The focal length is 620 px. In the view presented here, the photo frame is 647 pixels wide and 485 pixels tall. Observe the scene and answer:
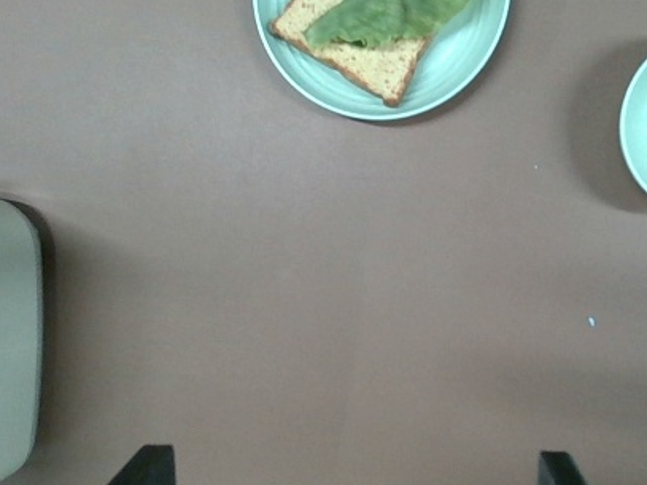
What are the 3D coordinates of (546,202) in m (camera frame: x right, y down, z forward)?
(0.179, -0.032, 0.480)

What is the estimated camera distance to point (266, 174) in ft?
1.724

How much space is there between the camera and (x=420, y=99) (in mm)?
481

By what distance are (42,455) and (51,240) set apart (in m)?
0.198

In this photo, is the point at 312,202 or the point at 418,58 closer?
the point at 418,58

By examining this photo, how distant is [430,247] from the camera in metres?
0.502

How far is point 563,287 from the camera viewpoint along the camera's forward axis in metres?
0.482

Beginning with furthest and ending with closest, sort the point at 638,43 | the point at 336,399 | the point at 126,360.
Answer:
1. the point at 126,360
2. the point at 336,399
3. the point at 638,43

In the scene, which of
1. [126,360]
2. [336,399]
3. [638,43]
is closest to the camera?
[638,43]

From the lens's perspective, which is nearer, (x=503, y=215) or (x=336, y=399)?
(x=503, y=215)

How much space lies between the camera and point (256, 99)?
522mm

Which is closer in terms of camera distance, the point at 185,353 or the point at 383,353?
the point at 383,353

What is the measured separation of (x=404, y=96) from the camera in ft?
1.592

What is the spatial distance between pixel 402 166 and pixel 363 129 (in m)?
0.044

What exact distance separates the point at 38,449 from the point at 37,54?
13.83 inches

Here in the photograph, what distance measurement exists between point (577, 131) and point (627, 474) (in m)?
0.287

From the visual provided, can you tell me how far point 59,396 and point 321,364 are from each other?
244 mm

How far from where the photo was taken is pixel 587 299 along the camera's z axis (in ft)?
1.572

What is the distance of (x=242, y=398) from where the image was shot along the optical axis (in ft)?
1.793

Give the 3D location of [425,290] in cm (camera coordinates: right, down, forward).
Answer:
(8.5, 4.0, 50.6)

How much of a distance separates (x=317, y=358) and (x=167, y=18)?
31.1cm

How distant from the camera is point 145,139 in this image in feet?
1.787

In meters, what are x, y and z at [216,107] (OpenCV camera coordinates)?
(-0.087, -0.113, 0.529)
